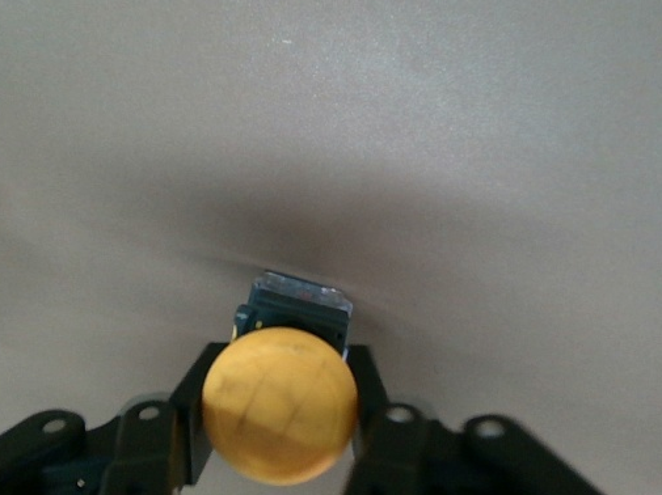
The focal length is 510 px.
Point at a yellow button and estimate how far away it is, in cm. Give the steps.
Pixel: (278, 392)
Edges: (202, 405), (357, 405)
Apparent span = 357 - 202 = 155 px
Actual span ≈ 3.9 cm
Depth = focal length × actual span / apparent span = 510 × 3.9 / 155 = 12.8 cm
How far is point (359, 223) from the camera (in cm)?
19.8
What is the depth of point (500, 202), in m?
0.195
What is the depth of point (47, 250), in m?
0.206
